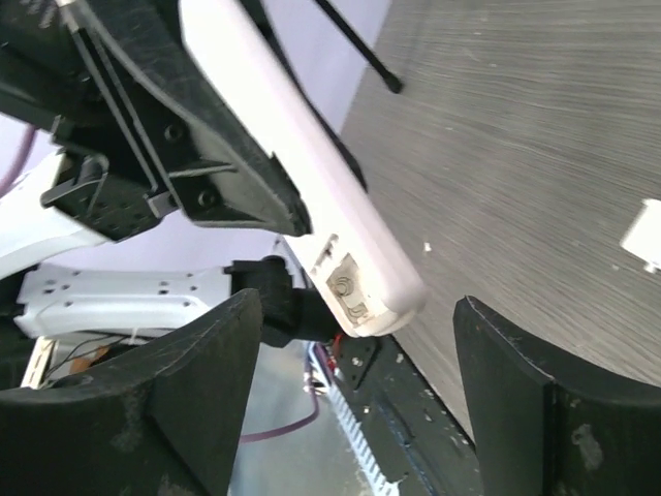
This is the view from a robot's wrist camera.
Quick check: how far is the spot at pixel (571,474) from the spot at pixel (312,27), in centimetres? approximately 72 cm
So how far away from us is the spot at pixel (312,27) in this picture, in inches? approximately 27 in
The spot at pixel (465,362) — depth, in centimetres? approximately 13 cm
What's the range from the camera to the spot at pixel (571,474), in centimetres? approximately 6 cm
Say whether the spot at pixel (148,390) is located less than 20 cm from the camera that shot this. yes
